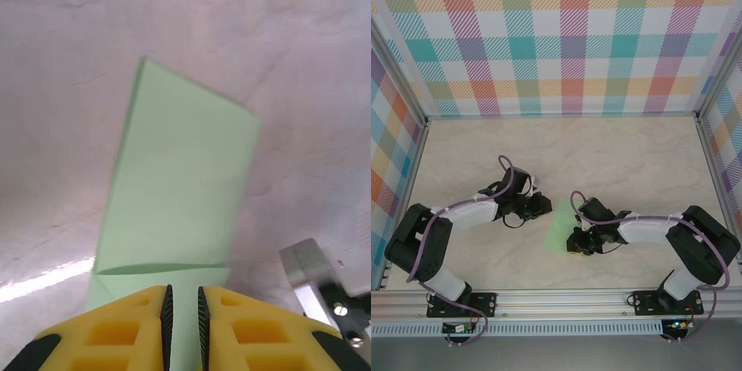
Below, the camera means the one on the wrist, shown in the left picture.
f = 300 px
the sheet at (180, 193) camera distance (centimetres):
16.8
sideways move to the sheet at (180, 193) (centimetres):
left: 0.2
